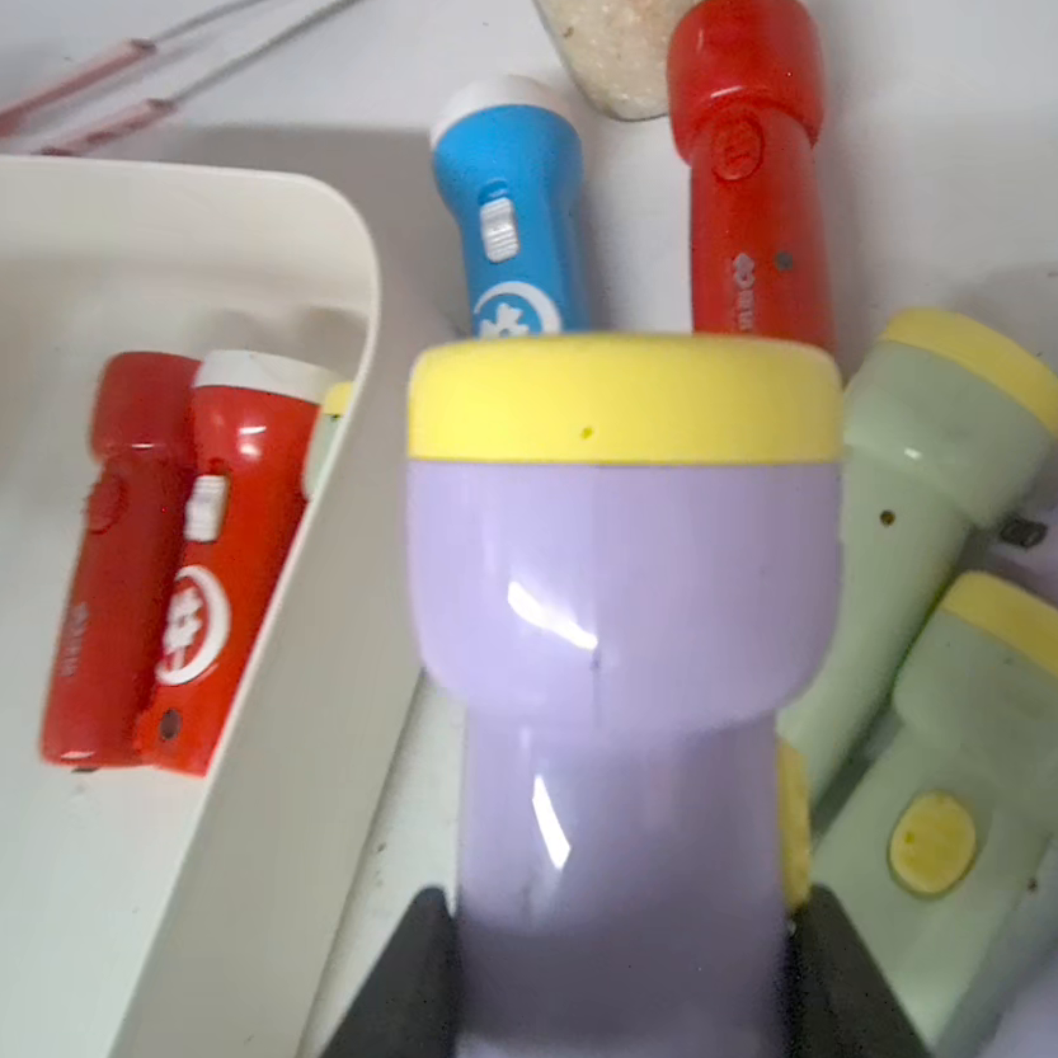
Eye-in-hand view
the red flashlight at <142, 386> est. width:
2.9cm
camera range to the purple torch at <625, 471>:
7.2cm
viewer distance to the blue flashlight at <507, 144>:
25.6cm
